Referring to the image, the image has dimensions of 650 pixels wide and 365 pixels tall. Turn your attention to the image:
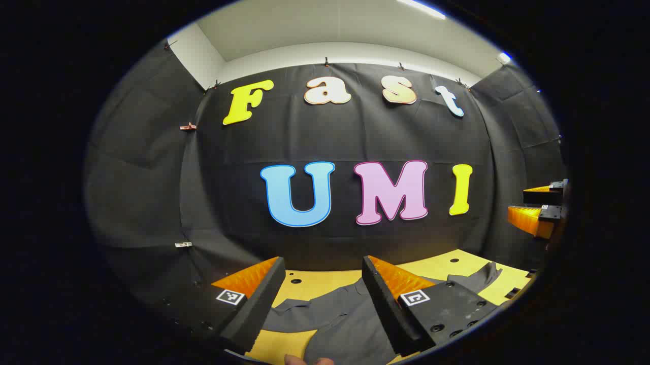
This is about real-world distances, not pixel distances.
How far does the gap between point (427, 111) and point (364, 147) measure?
0.470m

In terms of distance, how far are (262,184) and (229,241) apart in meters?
0.417

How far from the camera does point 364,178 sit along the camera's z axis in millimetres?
685

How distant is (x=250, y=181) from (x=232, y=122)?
38.0cm

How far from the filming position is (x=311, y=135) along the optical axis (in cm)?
70.3

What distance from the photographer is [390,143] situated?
68.8 centimetres

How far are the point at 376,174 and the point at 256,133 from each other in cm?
60.1

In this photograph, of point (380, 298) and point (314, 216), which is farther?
point (314, 216)

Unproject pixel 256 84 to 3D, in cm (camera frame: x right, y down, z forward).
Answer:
(-39.5, -66.2, 70.3)

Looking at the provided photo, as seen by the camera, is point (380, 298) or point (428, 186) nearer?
point (380, 298)

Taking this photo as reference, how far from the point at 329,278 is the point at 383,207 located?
483 mm

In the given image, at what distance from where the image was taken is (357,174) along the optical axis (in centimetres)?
69.3

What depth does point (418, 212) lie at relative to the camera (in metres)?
0.670

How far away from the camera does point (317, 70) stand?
2.354 feet

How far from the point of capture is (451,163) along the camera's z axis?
66.8 cm

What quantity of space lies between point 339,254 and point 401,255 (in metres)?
0.330

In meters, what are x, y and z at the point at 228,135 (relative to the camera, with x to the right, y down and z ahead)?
(-0.497, -0.299, 0.699)

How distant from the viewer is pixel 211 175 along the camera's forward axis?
2.301ft

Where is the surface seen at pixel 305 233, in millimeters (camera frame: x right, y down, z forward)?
(-87, 249, 717)

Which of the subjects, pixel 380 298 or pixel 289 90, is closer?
pixel 380 298

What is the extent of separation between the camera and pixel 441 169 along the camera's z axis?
26.50 inches
